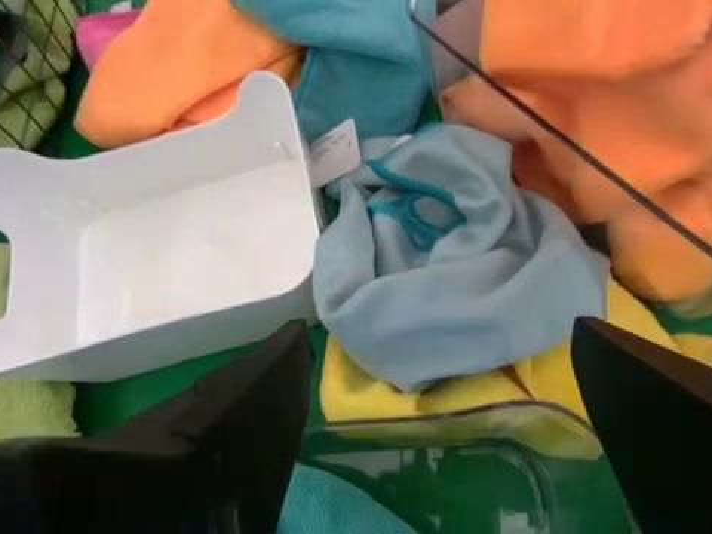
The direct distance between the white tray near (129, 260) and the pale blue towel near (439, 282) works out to 238 mm.
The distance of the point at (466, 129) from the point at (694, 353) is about 170 mm.
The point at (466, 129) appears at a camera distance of 266 mm.
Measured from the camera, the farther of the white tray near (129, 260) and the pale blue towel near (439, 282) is the white tray.
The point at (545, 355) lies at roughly 213 mm from the camera.
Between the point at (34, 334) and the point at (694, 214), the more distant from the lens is the point at (34, 334).
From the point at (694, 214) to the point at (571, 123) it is 79 mm.
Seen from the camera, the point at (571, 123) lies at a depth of 231 mm.
